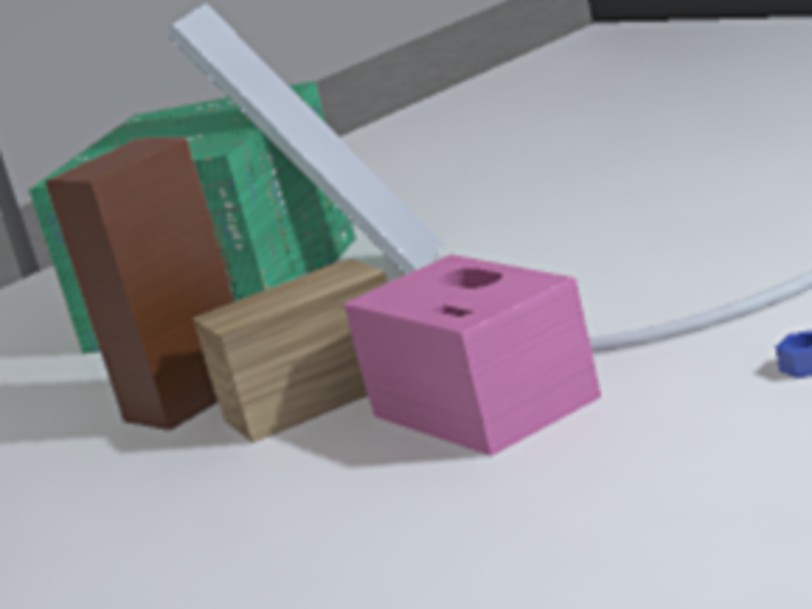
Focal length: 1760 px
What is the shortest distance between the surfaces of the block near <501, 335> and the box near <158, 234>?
3.4 inches
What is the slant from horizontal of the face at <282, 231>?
90°
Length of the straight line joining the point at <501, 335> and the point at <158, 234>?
6.6 inches
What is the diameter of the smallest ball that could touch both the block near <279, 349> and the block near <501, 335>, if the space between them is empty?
0.6 inches
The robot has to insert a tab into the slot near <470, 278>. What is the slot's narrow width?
0.6 inches
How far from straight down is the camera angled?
71°
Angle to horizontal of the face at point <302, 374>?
90°
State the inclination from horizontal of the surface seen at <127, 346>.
89°
